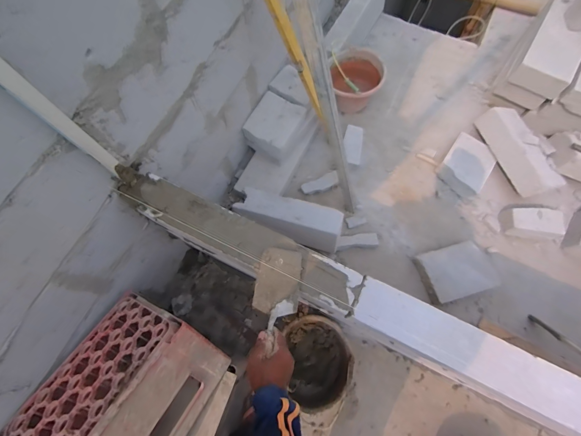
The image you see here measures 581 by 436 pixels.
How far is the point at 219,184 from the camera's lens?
133.0 cm

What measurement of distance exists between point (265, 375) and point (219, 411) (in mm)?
516

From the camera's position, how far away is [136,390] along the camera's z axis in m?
0.705

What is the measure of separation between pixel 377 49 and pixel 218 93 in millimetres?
1171

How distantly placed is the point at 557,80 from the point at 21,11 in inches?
70.58

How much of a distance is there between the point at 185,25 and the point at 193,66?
105 mm

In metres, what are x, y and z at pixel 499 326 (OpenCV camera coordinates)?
(0.876, 0.454, 1.244)

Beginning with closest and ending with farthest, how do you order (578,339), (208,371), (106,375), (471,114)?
1. (106,375)
2. (208,371)
3. (578,339)
4. (471,114)

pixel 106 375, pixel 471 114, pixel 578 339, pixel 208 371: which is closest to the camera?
pixel 106 375

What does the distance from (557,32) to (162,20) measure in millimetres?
1714

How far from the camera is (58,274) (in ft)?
2.316

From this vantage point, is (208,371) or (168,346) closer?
(168,346)

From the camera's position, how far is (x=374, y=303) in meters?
0.668

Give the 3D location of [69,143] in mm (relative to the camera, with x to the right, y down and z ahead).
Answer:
(-434, -147, 584)

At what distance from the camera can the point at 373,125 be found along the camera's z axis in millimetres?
1451

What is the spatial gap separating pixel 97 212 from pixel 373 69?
4.460 ft

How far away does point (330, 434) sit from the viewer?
1.114 meters

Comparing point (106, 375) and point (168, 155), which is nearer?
point (106, 375)

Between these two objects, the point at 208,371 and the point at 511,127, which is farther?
the point at 511,127

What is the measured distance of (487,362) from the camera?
0.623 m

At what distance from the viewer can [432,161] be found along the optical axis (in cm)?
146.9

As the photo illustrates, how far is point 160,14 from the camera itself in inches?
26.05

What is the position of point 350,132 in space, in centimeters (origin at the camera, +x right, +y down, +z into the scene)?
(28.6, -41.1, 142.5)
